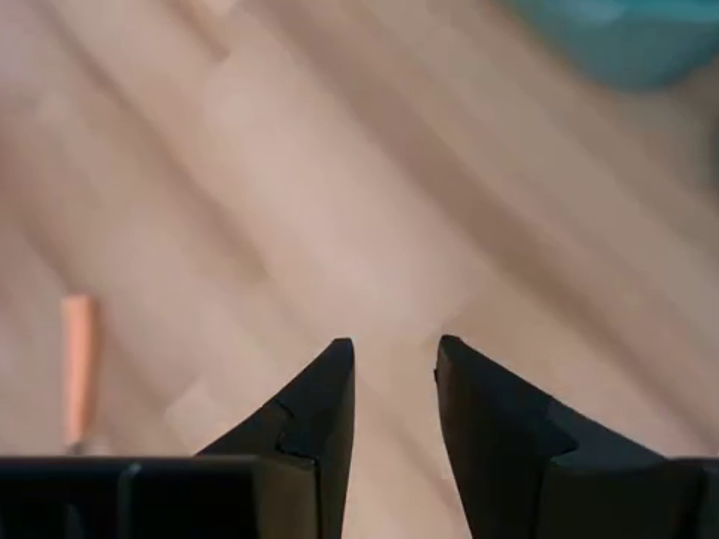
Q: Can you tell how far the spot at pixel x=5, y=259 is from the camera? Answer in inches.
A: ~15 inches.
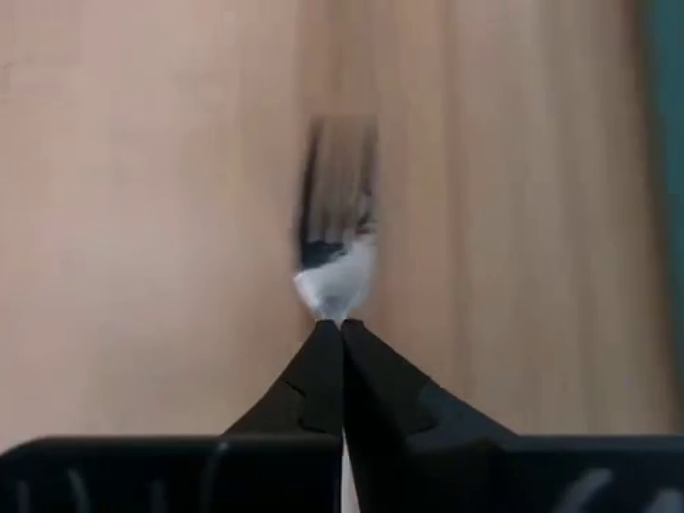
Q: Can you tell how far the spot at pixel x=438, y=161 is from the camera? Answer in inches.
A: ~6 inches.
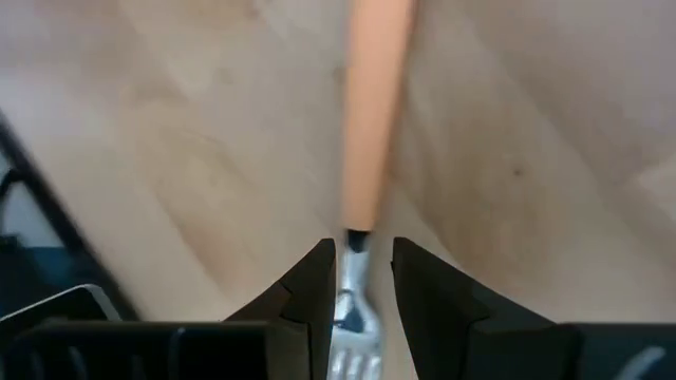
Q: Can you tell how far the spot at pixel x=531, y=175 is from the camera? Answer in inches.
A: ~4 inches.
